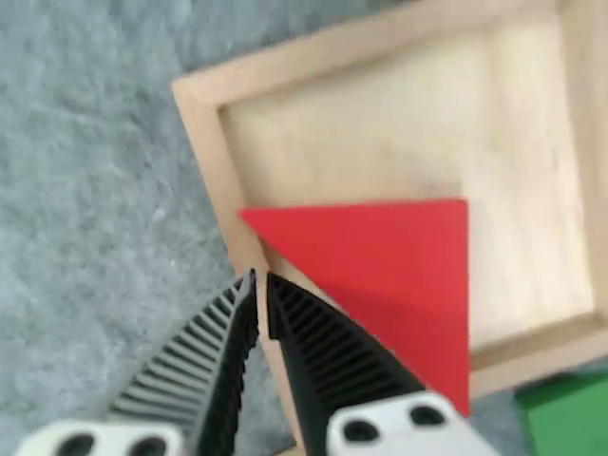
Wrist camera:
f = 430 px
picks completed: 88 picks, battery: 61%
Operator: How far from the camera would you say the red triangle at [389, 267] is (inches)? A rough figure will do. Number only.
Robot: 5
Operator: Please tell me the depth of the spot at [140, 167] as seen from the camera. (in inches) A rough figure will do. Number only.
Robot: 5
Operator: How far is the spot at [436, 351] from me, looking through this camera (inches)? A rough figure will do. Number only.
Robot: 5
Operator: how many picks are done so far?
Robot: 88 picks are done so far.
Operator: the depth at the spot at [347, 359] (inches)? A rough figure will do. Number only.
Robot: 4
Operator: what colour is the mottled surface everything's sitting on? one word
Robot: Grey
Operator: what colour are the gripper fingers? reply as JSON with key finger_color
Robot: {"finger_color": "black"}
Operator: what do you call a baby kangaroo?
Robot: A joey
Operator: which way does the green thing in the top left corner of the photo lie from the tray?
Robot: The green thing is in the bottom right corner, not the top left, so it's to the lower right of the tray.
